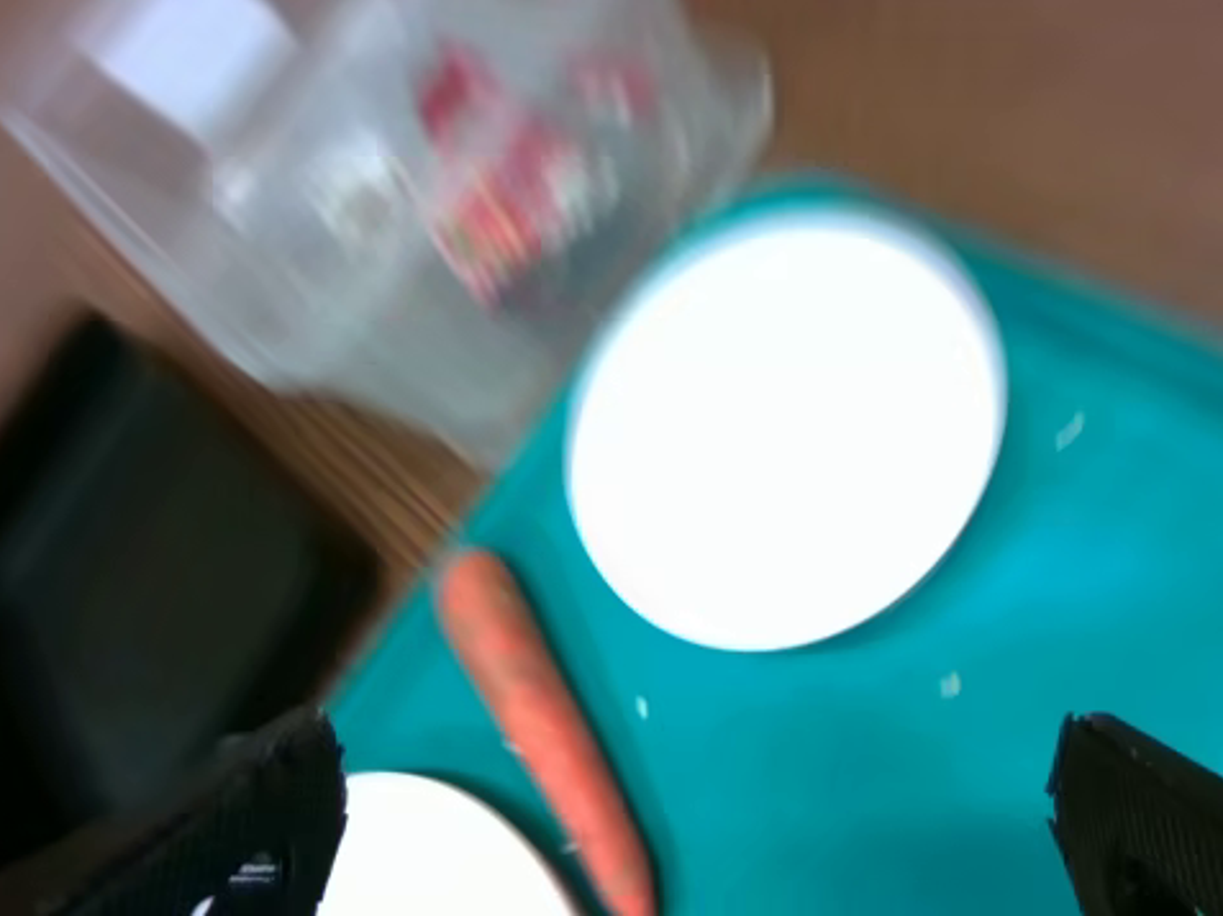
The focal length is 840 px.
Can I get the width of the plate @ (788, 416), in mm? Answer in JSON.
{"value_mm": 120}
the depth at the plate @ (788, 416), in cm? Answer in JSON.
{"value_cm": 26.5}
